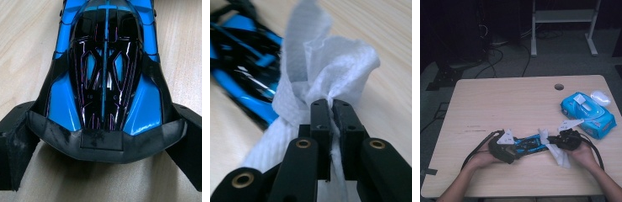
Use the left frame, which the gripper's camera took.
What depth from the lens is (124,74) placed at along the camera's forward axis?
0.271ft

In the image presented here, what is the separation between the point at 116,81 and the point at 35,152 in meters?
0.07

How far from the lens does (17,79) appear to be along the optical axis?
0.427ft

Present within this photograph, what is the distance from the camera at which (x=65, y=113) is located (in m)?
0.08

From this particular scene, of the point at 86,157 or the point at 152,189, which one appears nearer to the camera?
the point at 86,157

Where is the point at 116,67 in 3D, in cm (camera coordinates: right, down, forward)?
(0.7, -1.5, 8.3)

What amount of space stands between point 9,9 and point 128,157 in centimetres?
18.0

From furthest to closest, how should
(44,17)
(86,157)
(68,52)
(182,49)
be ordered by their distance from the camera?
(44,17) > (182,49) > (68,52) > (86,157)

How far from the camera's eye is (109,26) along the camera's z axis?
0.297ft

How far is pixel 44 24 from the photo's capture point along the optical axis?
158mm

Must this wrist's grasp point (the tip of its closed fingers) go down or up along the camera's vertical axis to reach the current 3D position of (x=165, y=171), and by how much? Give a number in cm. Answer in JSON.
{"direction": "down", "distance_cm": 3.0}

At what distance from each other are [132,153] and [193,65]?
0.10m

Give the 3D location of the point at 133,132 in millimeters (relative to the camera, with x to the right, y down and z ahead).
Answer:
(12, 12, 72)

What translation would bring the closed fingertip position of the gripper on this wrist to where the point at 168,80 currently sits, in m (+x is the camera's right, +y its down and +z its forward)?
(0.047, -0.022, 0.015)

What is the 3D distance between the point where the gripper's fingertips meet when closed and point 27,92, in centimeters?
5.3

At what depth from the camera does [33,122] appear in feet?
0.24

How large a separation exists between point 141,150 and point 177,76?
0.08 m

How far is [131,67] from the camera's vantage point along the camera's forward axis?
8.4 cm

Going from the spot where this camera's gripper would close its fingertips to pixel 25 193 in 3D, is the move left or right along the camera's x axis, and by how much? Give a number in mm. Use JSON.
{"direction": "left", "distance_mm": 39}

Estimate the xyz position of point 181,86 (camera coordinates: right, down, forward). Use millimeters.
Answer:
(53, -9, 127)

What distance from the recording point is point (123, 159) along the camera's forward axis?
6.7 centimetres

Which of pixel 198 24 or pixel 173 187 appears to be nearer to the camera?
pixel 173 187

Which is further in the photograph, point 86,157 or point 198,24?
point 198,24

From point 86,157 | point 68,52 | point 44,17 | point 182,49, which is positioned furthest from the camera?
point 44,17

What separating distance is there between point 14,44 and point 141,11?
105 millimetres

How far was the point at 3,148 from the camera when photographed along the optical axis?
0.06 metres

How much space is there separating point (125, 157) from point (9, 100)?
0.306 feet
